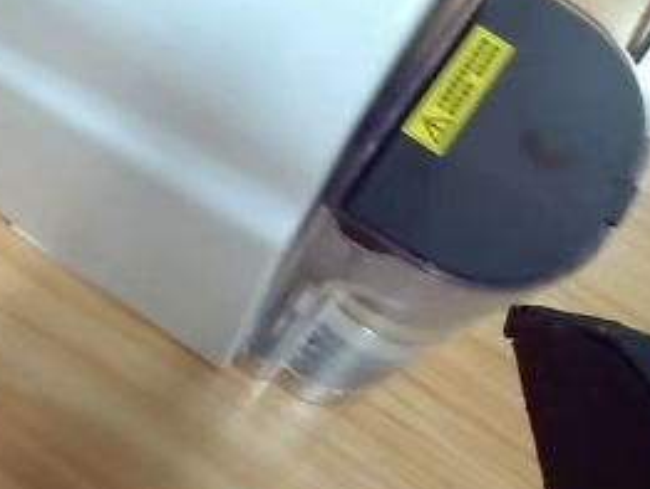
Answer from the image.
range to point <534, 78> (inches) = 9.3
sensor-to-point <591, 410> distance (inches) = 4.0
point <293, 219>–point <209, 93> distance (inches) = 1.7
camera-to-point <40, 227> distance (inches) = 13.0
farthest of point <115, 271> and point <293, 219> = point <115, 271>
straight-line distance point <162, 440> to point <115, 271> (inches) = 3.2
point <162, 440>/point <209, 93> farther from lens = point <162, 440>
